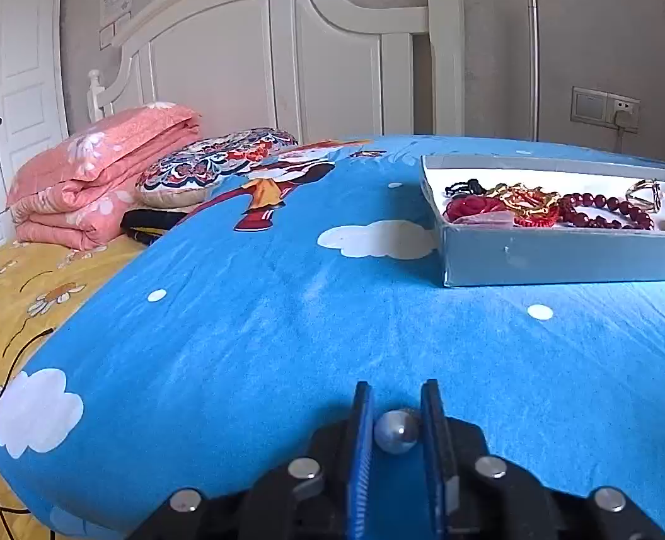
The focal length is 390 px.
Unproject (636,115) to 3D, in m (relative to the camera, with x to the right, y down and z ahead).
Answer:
(0.697, -0.394, 0.664)

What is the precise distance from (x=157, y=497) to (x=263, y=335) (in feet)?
0.29

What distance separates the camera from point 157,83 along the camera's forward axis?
121.3 centimetres

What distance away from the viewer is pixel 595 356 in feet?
0.43

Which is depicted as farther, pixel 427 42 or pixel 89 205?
pixel 89 205

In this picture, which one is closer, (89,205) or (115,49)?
(89,205)

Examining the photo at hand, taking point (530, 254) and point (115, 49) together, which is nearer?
point (530, 254)

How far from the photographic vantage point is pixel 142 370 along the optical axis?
16.4 cm

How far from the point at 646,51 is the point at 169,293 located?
103.6 cm

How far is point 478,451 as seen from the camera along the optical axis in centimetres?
7.8

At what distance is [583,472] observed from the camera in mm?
89

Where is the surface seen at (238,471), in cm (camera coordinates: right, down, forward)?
(-3.3, 6.4, 11.2)

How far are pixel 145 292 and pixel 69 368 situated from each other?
7.6 cm

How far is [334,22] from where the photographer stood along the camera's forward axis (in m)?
0.87

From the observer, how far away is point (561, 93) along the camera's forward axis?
738mm

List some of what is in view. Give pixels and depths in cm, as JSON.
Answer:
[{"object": "blue sheet", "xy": [273, 326], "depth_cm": 18.2}]

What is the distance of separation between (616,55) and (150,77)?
1.47 metres

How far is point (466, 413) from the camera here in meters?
0.12
